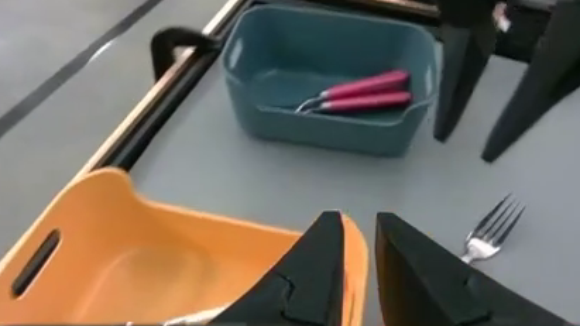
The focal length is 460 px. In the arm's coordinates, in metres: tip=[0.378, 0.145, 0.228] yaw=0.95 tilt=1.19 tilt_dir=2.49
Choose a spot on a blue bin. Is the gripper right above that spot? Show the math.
Blue bin: at (301, 50)
Where the gripper would land: below the picture
Error right in the picture ~ -0.020 m
Error up in the picture ~ 0.396 m
Picture right, in the arm's axes = (cos(yaw), sin(yaw)) = (cos(0.95), sin(0.95)) = (0.582, 0.813)
Picture up, in the arm's axes = (-sin(yaw), cos(yaw)) = (-0.813, 0.582)
Move = error right * picture right + error up * picture up = -0.020 * (0.582, 0.813) + 0.396 * (-0.813, 0.582) = (-0.334, 0.214) m
Target = tip + move = (0.378, 0.145) + (-0.334, 0.214) = (0.044, 0.359) m
Length of the move = sqrt((-0.334)**2 + 0.214**2) = 0.397 m
Lined up (within 0.02 m)? 0.397 >= 0.02, so no
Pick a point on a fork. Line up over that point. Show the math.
Fork: at (486, 239)
Where the gripper would land: below the picture
Error right in the picture ~ 0.146 m
Error up in the picture ~ 0.171 m
Picture right, in the arm's axes = (cos(yaw), sin(yaw)) = (cos(0.95), sin(0.95)) = (0.582, 0.813)
Picture up, in the arm's axes = (-sin(yaw), cos(yaw)) = (-0.813, 0.582)
Move = error right * picture right + error up * picture up = 0.146 * (0.582, 0.813) + 0.171 * (-0.813, 0.582) = (-0.054, 0.218) m
Target = tip + move = (0.378, 0.145) + (-0.054, 0.218) = (0.324, 0.363) m
Length of the move = sqrt((-0.054)**2 + 0.218**2) = 0.225 m
Lined up before the move (within 0.02 m)? 0.225 >= 0.02, so no
